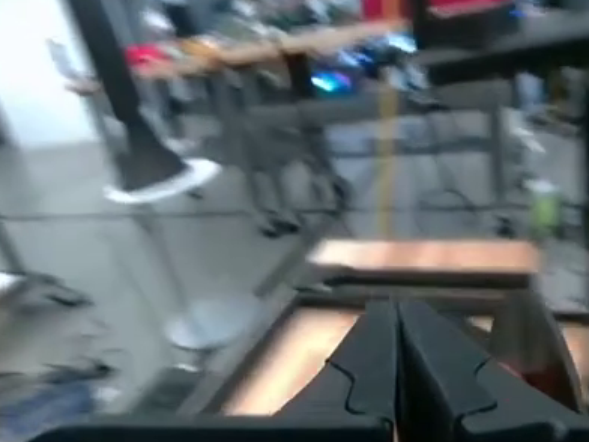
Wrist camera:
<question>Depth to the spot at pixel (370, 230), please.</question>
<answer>2.50 meters</answer>
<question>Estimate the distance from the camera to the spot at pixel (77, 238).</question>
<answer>3.50 meters</answer>
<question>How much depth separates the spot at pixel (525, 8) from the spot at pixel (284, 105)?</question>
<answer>1.64 meters</answer>
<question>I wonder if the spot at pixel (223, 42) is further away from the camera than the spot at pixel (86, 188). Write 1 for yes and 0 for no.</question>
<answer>0</answer>
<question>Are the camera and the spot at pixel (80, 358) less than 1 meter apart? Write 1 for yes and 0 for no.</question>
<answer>0</answer>
